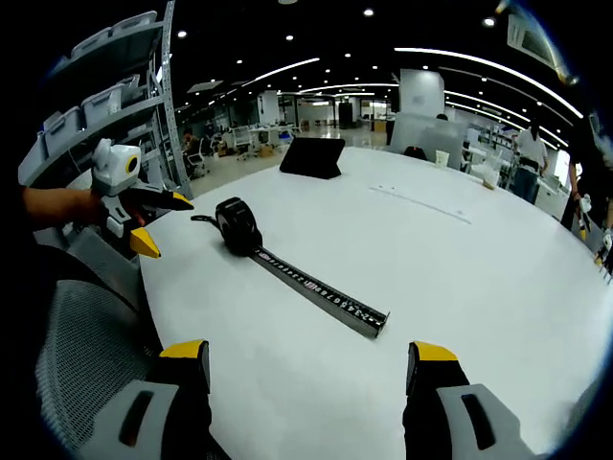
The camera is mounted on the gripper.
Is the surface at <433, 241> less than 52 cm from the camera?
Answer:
Yep
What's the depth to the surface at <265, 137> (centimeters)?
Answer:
Approximately 418.1 cm
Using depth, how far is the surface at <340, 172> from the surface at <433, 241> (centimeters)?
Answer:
Approximately 39.9 cm
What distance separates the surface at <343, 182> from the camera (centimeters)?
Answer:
Approximately 57.0 cm
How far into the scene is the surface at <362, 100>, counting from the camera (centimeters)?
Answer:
Approximately 453.4 cm
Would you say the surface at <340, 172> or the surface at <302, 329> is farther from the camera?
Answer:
The surface at <340, 172>
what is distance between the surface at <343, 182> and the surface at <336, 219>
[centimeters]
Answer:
Approximately 22.2 cm
